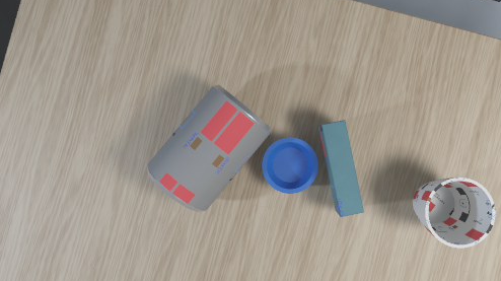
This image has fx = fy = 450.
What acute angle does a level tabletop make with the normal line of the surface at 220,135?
82°.

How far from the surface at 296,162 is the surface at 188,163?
12.2 cm.

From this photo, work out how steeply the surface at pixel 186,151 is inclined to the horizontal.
16°.

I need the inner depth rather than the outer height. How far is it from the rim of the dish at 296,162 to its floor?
1.8 cm.

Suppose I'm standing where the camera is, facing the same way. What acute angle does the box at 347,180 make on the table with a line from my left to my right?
79°.

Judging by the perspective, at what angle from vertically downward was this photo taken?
5°.

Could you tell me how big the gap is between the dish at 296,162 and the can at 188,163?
0.9 cm.

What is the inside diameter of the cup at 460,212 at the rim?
5.9 cm.

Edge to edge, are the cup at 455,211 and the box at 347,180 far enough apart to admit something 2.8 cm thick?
Yes.

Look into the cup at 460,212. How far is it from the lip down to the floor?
7.1 cm.

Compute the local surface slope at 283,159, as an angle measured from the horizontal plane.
0°.

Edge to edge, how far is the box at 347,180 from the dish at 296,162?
0.9 cm.

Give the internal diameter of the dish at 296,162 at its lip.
4.9 cm.

